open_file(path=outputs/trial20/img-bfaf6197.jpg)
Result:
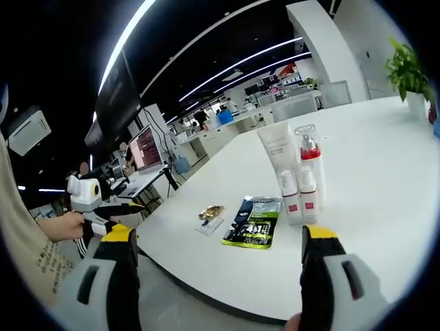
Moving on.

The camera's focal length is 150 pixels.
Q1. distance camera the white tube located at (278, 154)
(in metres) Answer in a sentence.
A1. From the look of it, the white tube located at (278, 154) is 0.241 metres from the camera.

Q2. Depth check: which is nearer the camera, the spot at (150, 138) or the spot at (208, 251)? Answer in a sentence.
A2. When the spot at (150, 138) and the spot at (208, 251) are compared by distance to the camera, the closer is the spot at (208, 251).

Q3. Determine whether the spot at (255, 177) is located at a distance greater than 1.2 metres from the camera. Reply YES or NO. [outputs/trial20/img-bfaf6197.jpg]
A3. NO

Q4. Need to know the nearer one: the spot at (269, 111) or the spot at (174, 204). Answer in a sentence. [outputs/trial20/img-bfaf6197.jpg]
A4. Comparing how far the spot at (269, 111) and the spot at (174, 204) are from the camera, the nearer is the spot at (174, 204).

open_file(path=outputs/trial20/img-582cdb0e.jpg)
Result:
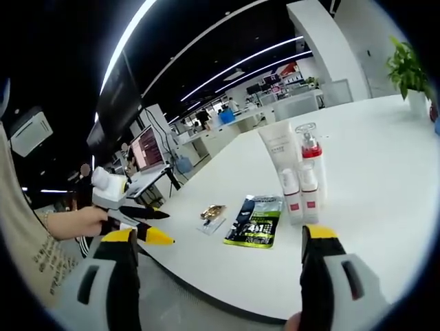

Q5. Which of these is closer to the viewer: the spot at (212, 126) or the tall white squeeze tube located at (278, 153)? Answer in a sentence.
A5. Weighing the spot at (212, 126) against the tall white squeeze tube located at (278, 153) for camera distance, the nearer is the tall white squeeze tube located at (278, 153).

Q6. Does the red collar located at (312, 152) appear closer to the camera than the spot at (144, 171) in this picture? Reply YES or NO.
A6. YES

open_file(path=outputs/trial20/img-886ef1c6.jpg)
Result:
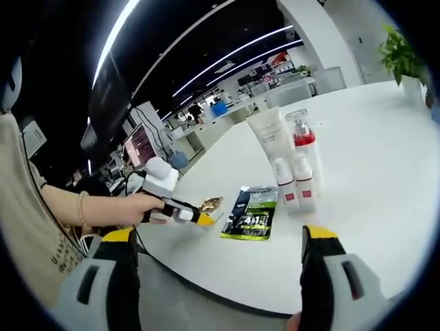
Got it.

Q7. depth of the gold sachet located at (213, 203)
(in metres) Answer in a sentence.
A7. The estimated depth of the gold sachet located at (213, 203) from the camera is 0.415 metres.

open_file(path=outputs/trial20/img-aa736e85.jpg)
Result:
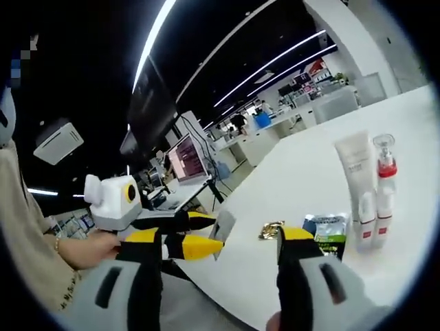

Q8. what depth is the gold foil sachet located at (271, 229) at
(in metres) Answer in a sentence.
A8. The gold foil sachet located at (271, 229) is at a depth of 0.341 metres.

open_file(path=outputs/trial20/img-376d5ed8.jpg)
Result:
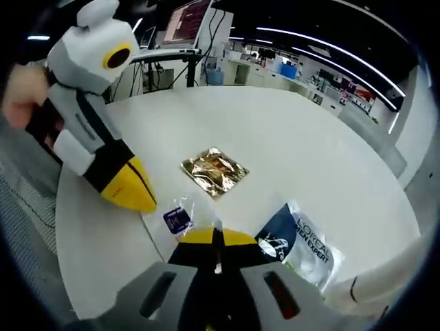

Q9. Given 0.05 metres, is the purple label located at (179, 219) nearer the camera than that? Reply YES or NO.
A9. NO

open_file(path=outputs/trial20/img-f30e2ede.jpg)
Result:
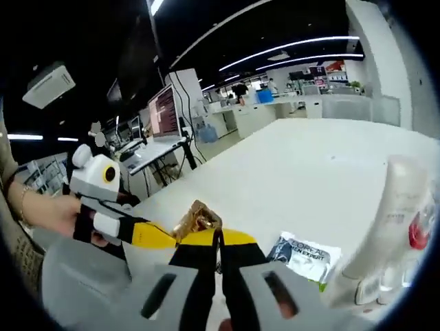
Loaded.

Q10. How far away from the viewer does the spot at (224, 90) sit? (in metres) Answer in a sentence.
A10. Seen from the camera, the spot at (224, 90) lies at a depth of 5.008 metres.

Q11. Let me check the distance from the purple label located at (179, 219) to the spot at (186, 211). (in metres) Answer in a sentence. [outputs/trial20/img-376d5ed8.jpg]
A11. The distance of the purple label located at (179, 219) from the spot at (186, 211) is about 0.012 metres.

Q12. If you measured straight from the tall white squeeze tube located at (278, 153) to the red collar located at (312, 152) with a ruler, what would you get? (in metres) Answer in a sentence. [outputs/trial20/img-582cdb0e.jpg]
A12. The straight-line distance between the tall white squeeze tube located at (278, 153) and the red collar located at (312, 152) is 0.063 metres.

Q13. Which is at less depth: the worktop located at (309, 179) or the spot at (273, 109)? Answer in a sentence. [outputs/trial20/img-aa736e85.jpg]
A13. Between the worktop located at (309, 179) and the spot at (273, 109), the one more in the foreground is the worktop located at (309, 179).

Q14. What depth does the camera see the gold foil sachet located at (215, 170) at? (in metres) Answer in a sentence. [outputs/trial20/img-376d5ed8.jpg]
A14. The image puts the gold foil sachet located at (215, 170) at a depth of 0.178 metres.

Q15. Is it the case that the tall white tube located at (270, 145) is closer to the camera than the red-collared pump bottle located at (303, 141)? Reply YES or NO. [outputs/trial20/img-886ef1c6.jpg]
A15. NO

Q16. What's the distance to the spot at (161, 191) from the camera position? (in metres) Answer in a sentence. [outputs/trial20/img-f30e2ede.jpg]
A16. The spot at (161, 191) appears at a camera distance of 0.510 metres.

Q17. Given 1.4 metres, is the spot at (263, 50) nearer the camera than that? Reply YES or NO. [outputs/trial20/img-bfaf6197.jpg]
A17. NO

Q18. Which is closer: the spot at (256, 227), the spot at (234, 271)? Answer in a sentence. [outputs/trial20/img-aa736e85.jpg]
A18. Between the spot at (234, 271) and the spot at (256, 227), the nearer to the camera turns out to be the spot at (234, 271).

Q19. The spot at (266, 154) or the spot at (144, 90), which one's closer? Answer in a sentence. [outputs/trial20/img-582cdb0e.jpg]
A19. Between the spot at (144, 90) and the spot at (266, 154), the lens is nearest to the spot at (266, 154).

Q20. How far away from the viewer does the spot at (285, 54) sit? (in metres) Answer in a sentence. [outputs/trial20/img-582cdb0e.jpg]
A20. The spot at (285, 54) sits 3.741 metres from the camera.

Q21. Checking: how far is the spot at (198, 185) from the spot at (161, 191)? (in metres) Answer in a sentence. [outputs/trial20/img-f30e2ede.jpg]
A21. The Euclidean distance from the spot at (198, 185) to the spot at (161, 191) measures 0.158 metres.

